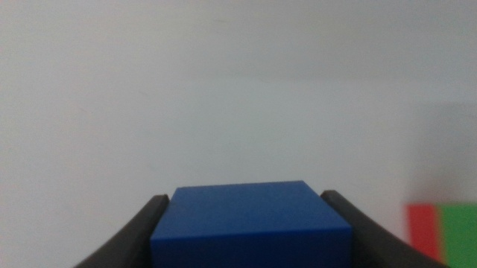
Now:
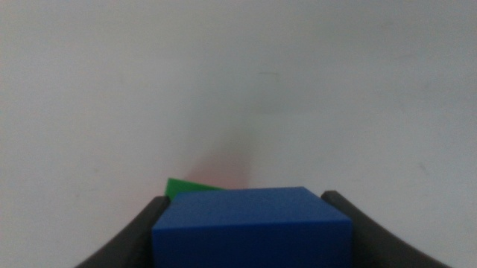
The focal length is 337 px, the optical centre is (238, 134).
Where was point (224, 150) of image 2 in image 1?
[451, 183]
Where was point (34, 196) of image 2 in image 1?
hidden
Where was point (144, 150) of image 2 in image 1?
[398, 181]
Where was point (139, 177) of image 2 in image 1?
[397, 202]
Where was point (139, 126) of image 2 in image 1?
[392, 163]
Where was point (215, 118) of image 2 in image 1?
[443, 158]
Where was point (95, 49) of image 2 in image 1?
[356, 105]
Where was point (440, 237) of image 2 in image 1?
out of view
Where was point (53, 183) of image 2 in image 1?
hidden
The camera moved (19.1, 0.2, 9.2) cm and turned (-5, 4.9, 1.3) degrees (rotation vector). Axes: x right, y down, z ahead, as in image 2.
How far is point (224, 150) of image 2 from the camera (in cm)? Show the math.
Match in image 1: (451, 183)
Lens distortion: small
With the camera's turn undone = (451, 183) rotated by (5, -4.9, -1.3) degrees = (412, 147)
Shift in x = 412 − 224 = 188 px
Pixels from centre = 412 − 238 = 174 px
Depth = (focal length × move right − pixels from centre × move ahead) ÷ shift = (337 × 19.1 − 174 × 9.2) ÷ 188 = (6436.7 − 1600.8) ÷ 188 = 4835.9 ÷ 188 = 25.7 cm
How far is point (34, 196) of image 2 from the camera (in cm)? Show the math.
Match in image 1: hidden, so can't triangulate
Depth ≈ 22.6 cm
